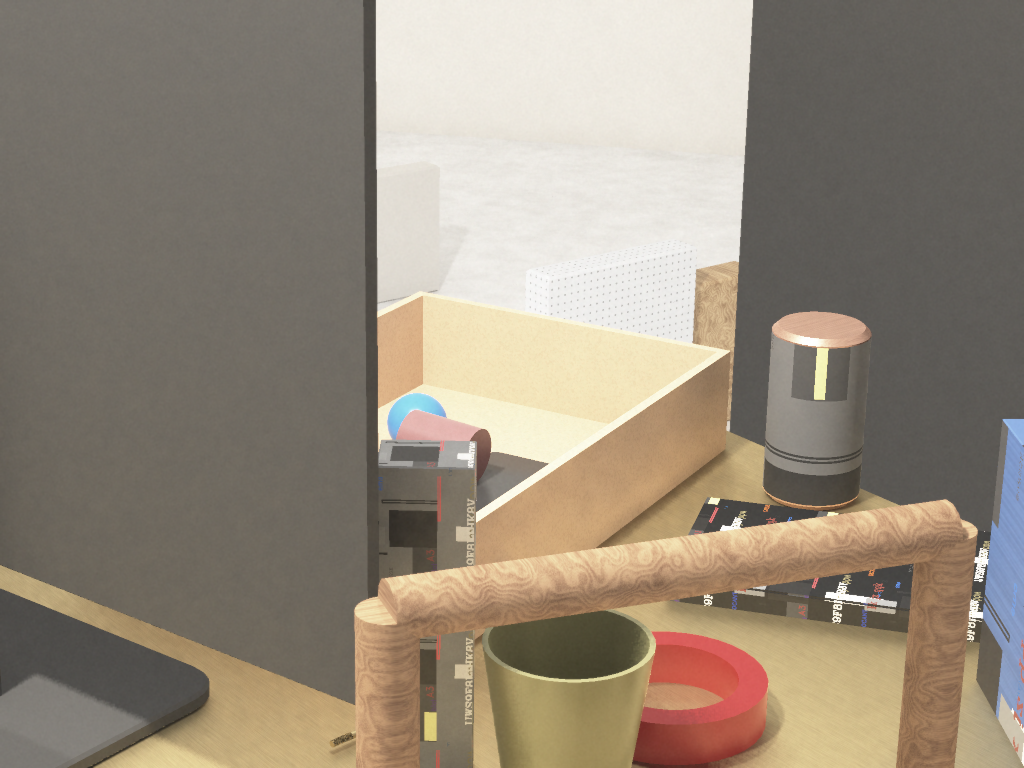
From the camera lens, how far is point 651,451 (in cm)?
143.3

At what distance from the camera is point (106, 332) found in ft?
3.391

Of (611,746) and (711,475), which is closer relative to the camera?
(611,746)

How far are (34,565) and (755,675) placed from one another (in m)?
0.391

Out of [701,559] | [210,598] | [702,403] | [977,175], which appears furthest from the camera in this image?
[977,175]

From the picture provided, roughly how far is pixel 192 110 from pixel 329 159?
82 millimetres

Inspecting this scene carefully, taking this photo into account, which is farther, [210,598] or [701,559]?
[210,598]

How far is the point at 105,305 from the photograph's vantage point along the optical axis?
1029 millimetres

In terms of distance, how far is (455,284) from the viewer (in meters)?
3.976

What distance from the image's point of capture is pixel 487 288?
155.74 inches

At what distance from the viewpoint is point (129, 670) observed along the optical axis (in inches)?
46.98

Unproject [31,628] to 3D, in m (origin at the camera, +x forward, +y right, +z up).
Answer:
(1.240, -0.278, -0.141)

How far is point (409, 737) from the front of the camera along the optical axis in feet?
2.902

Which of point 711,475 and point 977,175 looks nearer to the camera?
point 711,475

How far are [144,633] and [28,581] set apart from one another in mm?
107

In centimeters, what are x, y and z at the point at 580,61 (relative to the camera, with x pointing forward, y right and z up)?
(495.3, 15.8, 74.5)

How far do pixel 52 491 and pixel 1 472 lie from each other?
0.039 metres

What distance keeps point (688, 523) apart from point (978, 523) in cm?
55.0

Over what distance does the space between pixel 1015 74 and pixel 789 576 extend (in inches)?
37.09

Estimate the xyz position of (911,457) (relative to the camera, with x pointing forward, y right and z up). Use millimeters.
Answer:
(1935, 361, -66)

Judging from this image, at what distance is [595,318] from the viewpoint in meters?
3.061

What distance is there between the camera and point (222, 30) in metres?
0.933

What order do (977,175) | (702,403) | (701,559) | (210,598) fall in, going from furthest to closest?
(977,175)
(702,403)
(210,598)
(701,559)
